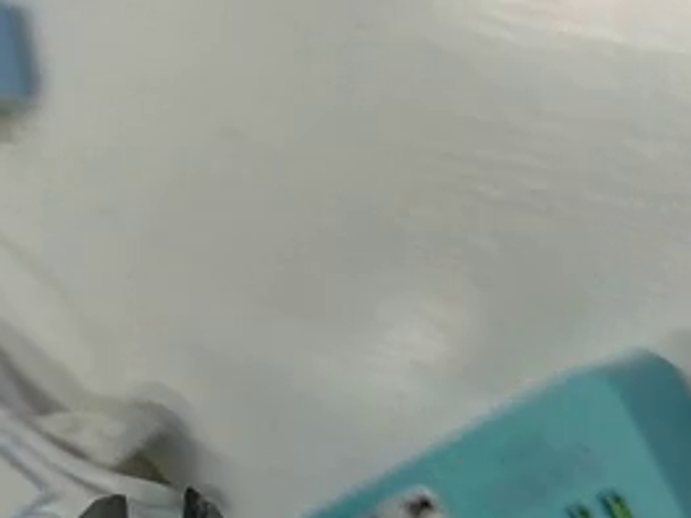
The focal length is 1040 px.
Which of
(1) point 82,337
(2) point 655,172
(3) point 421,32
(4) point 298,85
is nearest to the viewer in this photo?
(2) point 655,172

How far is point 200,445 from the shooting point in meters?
0.389

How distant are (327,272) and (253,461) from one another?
0.078 meters

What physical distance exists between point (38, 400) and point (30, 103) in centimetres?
13.3

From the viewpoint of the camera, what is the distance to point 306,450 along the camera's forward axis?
1.164 ft

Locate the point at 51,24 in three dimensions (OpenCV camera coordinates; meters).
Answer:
(-0.124, -0.099, 0.437)

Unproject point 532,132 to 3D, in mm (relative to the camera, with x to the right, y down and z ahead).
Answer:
(49, -33, 298)

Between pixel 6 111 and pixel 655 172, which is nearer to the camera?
pixel 655 172

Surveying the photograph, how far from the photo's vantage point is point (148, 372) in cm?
40.8

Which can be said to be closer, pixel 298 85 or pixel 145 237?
pixel 298 85

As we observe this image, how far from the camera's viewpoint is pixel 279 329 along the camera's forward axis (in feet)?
1.181

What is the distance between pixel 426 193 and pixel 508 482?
0.306ft

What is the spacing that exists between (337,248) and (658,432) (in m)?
0.126

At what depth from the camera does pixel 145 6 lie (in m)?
0.398

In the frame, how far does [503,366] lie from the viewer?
12.04 inches

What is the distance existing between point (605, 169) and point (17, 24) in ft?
0.895

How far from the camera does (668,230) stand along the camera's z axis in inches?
10.84

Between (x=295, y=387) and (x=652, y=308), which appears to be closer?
(x=652, y=308)

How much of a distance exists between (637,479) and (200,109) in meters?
0.208

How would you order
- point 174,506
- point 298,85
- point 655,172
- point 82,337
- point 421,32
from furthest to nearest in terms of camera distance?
point 82,337, point 174,506, point 298,85, point 421,32, point 655,172

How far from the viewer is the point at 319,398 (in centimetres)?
35.0

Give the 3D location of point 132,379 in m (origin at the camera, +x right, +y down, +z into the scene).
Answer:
(-0.087, 0.049, 0.414)

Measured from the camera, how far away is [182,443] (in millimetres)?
396
